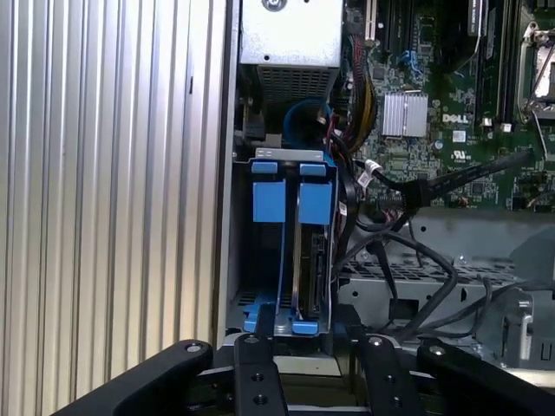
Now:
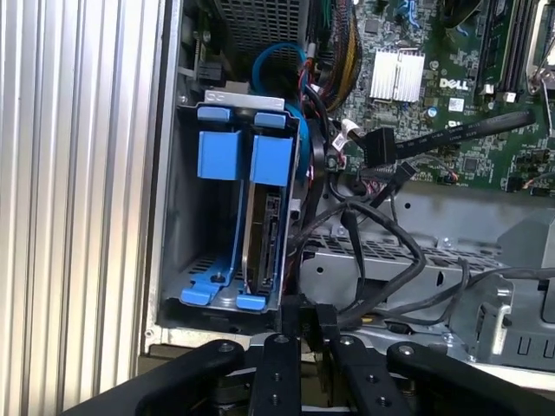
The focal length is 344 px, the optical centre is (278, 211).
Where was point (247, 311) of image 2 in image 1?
[302, 336]
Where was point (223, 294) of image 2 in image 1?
[276, 322]
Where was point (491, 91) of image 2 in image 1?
[489, 124]
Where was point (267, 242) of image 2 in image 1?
[315, 273]
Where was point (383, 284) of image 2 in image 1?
[414, 303]
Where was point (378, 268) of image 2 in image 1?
[409, 289]
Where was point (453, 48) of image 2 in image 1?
[451, 88]
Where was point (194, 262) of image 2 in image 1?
[238, 294]
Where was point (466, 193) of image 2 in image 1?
[475, 214]
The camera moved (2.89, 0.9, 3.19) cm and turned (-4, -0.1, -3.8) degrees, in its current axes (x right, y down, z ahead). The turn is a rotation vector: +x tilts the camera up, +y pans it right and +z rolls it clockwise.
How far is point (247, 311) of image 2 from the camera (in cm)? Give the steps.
Match in image 1: (302, 336)
Lens distortion: small
Without the rotation = (302, 336) rotated by (4, 0.1, 3.8) degrees = (295, 311)
Disparity in x = 295 - 247 = 48 px
Pixels from centre = 295 - 278 = 17 px
Depth = (focal length * move right - pixels from centre * move ahead) / disparity = (344 * 2.89 - 17 * 3.19) / 48 = (994.16 - 54.23) / 48 = 939.93 / 48 = 19.6 cm
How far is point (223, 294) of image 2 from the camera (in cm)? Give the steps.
Match in image 1: (276, 322)
Lens distortion: small
Without the rotation = (276, 322) rotated by (4, 0.1, 3.8) degrees = (270, 296)
Disparity in x = 270 - 223 = 47 px
Pixels from centre = 270 - 278 = -8 px
Depth = (focal length * move right - pixels from centre * move ahead) / disparity = (344 * 2.89 - (-8) * 3.19) / 47 = (994.16 - (-25.52)) / 47 = 1019.68 / 47 = 21.7 cm
